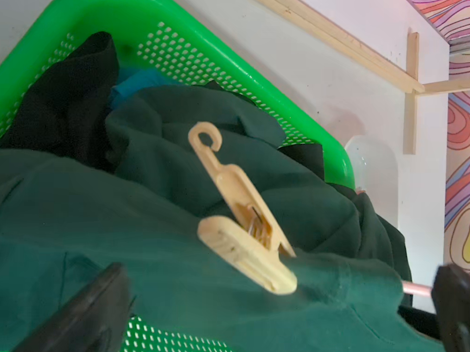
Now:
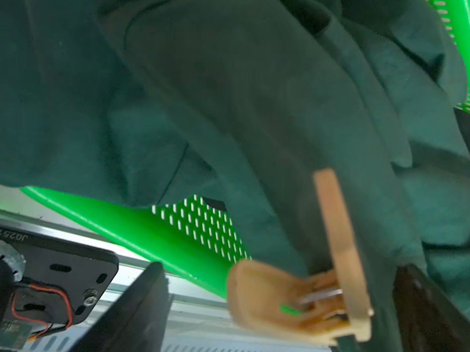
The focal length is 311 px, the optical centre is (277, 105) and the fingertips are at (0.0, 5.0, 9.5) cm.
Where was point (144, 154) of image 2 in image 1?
[33, 292]
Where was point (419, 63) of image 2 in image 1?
[226, 128]
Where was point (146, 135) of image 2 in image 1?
[31, 283]
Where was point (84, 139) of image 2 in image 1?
out of view
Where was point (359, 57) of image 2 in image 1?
[172, 147]
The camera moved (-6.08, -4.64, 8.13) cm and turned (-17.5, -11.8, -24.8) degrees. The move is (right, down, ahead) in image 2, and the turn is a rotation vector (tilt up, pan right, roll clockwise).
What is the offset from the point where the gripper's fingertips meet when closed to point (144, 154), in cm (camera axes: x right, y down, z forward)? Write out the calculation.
Match in image 1: (33, 292)
Lens distortion: small, but non-square pixels can throw off triangulation
Depth by eye ≈ 14.6 cm
Right of the camera = (x − centre x) × depth / focal length = (144 − 277) × 14.6 / 311 = -6.2 cm
Down from the camera = (y − centre y) × depth / focal length = (154 − 105) × 14.6 / 311 = 2.3 cm
From the fingertips = (right, down, depth) − fingertips = (-6.2, 2.3, 14.6) − (0.0, 5.0, 9.5) = (-6.2, -2.7, 5.1) cm
If I closed now, would that point be between the fingertips? no
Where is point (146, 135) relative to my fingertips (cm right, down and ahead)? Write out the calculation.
Match in image 1: (31, 283)
Lens distortion: small, but non-square pixels can throw off triangulation
Depth by eye ≈ 14.0 cm
Right of the camera = (x − centre x) × depth / focal length = (146 − 277) × 14.0 / 311 = -5.9 cm
Down from the camera = (y − centre y) × depth / focal length = (135 − 105) × 14.0 / 311 = 1.4 cm
From the fingertips = (right, down, depth) − fingertips = (-5.9, 1.4, 14.0) − (0.0, 5.0, 9.5) = (-5.9, -3.6, 4.5) cm
If I closed now, would that point be between the fingertips? no
